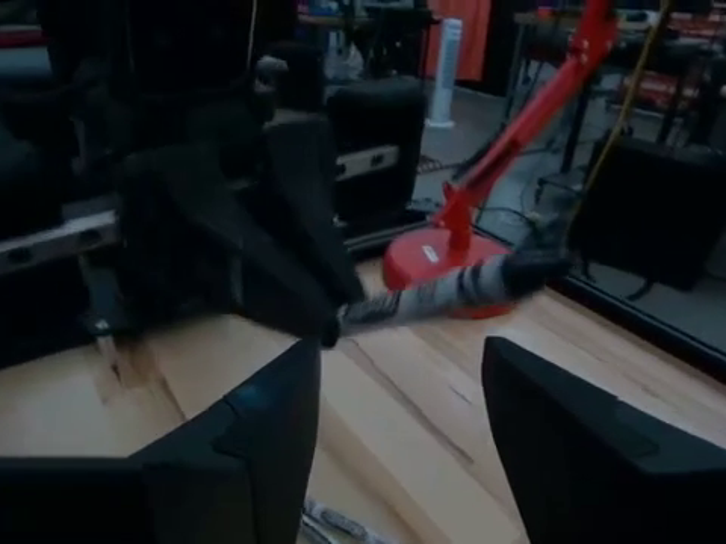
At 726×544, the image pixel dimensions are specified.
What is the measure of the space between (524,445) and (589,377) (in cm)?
36.7

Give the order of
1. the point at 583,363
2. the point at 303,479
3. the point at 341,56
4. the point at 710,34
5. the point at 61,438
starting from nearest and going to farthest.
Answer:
the point at 303,479 < the point at 61,438 < the point at 583,363 < the point at 710,34 < the point at 341,56

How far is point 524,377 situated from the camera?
0.277ft

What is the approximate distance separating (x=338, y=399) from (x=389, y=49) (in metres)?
4.620

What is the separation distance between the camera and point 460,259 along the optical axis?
515mm

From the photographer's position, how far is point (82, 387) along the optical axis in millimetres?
354

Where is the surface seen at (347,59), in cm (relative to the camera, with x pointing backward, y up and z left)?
(-453.2, 195.8, 14.9)

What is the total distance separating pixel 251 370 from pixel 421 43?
179.82 inches

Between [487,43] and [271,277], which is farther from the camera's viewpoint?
[487,43]

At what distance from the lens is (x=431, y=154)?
3694 millimetres

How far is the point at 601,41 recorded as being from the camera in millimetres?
481

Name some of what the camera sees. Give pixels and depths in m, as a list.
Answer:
- crayon (449, 292): 0.094 m

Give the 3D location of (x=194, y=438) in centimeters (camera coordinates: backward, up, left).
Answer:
(-6.2, -2.1, 2.1)

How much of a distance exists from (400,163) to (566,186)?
10.042ft

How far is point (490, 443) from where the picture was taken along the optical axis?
341mm

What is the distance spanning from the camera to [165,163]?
0.153 m

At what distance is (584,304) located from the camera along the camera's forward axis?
50.3 cm

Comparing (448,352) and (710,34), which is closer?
(448,352)
